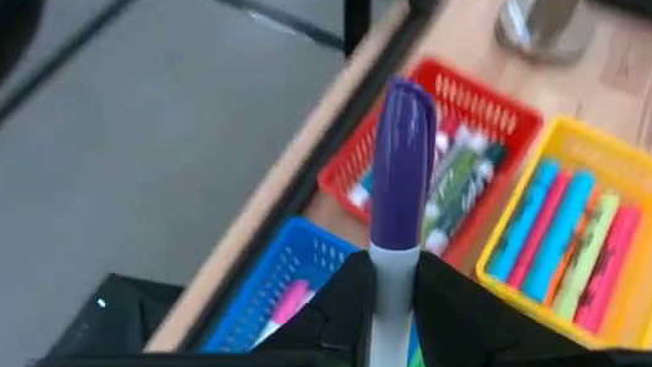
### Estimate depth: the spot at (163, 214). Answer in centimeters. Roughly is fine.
129 centimeters.

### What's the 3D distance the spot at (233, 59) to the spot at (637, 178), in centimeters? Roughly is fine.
150 centimeters.

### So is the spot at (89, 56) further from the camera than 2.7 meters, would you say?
No.

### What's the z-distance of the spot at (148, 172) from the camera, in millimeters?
1374 millimeters.

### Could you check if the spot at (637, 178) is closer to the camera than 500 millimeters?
Yes.

